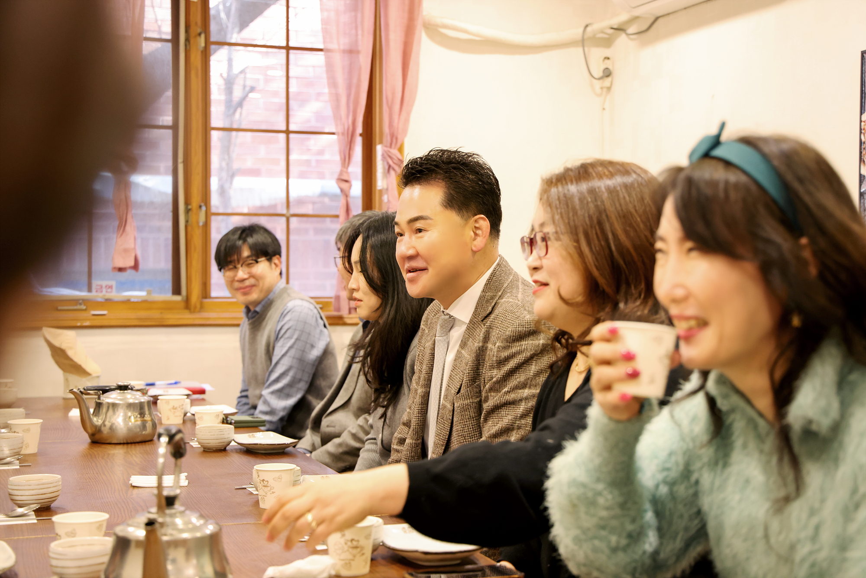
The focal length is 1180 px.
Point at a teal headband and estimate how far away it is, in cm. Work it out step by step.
Position in the image: (749, 168)
Edge pixels: (705, 136), (802, 229)
Size in pixels = sqrt((802 - 705)**2 + (229 - 136)**2) = 134 px
True size ~ 17.4 cm
Distance from the camera = focal length * true size / size in pixels = 1180 * 17.4 / 134 = 153.2 cm
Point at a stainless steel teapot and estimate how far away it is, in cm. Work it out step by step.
Position in the image: (117, 414)
Edge pixels: (69, 391), (156, 426)
Size in pixels = sqrt((156 - 69)**2 + (426 - 391)**2) = 94 px
True size ~ 21.6 cm
Distance from the camera = focal length * true size / size in pixels = 1180 * 21.6 / 94 = 271.1 cm
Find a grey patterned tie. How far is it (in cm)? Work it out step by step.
Position in the image: (436, 377)
Edge pixels: (428, 455), (447, 311)
Size in pixels = sqrt((447 - 428)**2 + (455 - 311)**2) = 145 px
True size ~ 31.8 cm
Distance from the camera = focal length * true size / size in pixels = 1180 * 31.8 / 145 = 258.8 cm
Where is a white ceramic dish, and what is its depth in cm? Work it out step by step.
Position in the image: (424, 546)
Edge pixels: (382, 535), (479, 551)
Size in pixels = sqrt((479 - 382)**2 + (551 - 535)**2) = 98 px
True size ~ 15.3 cm
Distance from the camera = focal length * true size / size in pixels = 1180 * 15.3 / 98 = 184.2 cm
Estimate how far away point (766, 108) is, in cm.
379.8
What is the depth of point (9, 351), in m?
1.018
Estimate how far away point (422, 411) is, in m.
2.592
